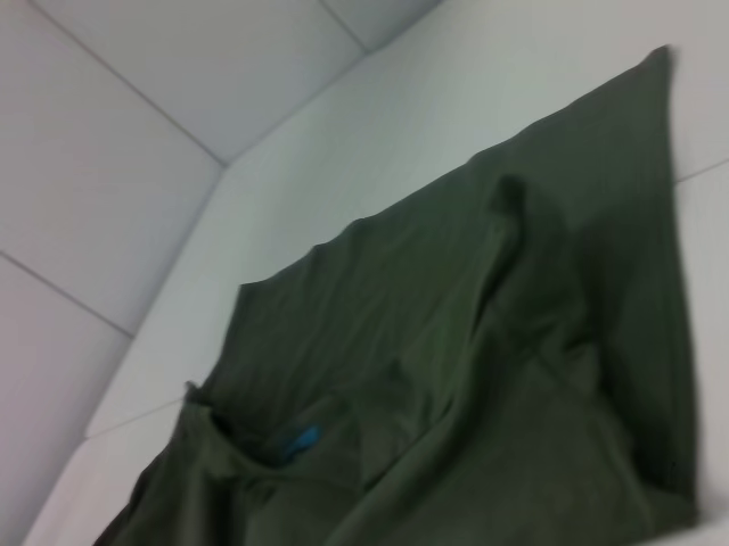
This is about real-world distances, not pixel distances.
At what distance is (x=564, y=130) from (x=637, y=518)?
33.1 cm

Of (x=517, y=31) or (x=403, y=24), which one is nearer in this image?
(x=517, y=31)

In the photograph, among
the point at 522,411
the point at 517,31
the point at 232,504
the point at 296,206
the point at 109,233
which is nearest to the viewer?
the point at 522,411

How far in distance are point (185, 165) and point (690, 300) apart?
1.091 metres

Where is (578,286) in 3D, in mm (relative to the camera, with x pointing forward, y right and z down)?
(386, 115, 6)

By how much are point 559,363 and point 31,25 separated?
1.122 m

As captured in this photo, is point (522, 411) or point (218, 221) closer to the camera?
point (522, 411)

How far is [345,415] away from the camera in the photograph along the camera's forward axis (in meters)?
0.498

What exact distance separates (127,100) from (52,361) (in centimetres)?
48.8

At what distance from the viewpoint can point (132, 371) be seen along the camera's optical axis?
1.006 m

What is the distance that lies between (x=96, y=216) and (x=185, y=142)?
0.244m

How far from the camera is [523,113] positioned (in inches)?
24.22

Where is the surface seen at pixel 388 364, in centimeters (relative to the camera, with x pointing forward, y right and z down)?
(50.7, 1.3, 6.6)

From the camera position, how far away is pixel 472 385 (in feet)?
1.255

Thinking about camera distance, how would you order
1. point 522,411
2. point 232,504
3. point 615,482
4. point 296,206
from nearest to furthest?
1. point 615,482
2. point 522,411
3. point 232,504
4. point 296,206

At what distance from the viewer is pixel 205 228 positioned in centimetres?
120.1

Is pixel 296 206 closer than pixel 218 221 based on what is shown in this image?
Yes

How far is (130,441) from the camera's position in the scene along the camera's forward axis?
0.834 m

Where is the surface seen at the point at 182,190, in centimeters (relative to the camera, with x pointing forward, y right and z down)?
(127.7, -34.8, -15.7)

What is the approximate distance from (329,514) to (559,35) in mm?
482

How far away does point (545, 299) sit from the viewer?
38.2 centimetres

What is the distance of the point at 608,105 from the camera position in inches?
20.55

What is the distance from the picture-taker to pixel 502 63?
71.7 cm
